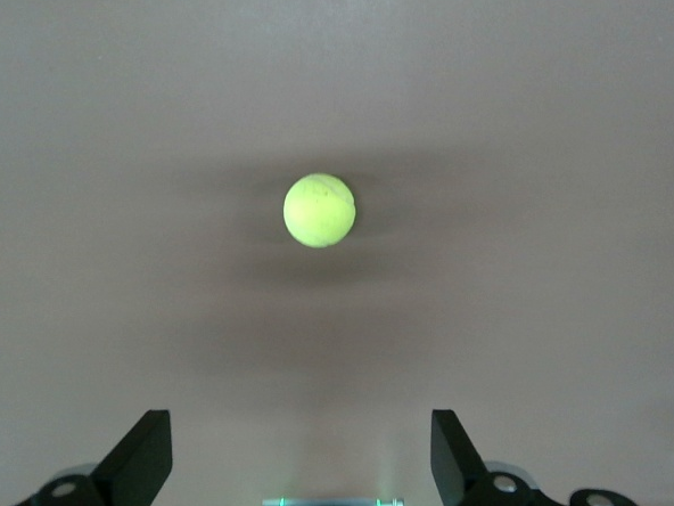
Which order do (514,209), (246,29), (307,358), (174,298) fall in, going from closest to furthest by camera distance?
(246,29)
(514,209)
(174,298)
(307,358)

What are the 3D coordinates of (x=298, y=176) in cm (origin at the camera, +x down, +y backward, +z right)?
(-7.4, -42.2, -3.7)

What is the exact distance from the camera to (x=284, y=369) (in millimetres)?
507

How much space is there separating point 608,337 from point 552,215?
0.550ft

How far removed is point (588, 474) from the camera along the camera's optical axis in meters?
0.574

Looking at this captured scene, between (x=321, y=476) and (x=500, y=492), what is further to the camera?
(x=321, y=476)

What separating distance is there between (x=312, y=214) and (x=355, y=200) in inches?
2.63

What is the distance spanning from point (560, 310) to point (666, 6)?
29.2 cm

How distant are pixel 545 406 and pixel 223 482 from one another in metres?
0.418

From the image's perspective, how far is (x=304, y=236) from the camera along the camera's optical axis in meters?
0.394

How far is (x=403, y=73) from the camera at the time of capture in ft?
1.272

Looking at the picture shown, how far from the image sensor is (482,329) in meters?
0.489

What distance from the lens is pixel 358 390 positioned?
1.703ft

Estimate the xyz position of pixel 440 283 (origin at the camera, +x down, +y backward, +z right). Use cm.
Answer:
(3.2, -46.7, 10.8)

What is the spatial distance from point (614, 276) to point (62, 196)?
1.867ft

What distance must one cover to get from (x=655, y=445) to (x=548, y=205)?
0.364m

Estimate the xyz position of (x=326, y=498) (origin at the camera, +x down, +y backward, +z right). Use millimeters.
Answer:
(328, -589, -15)

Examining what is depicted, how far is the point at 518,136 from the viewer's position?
1.342 feet

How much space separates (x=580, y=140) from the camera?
0.411 m

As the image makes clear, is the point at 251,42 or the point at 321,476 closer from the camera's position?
the point at 251,42

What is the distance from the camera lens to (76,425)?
0.537 meters

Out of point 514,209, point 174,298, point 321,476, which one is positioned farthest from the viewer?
point 321,476

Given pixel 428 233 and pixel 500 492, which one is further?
pixel 428 233
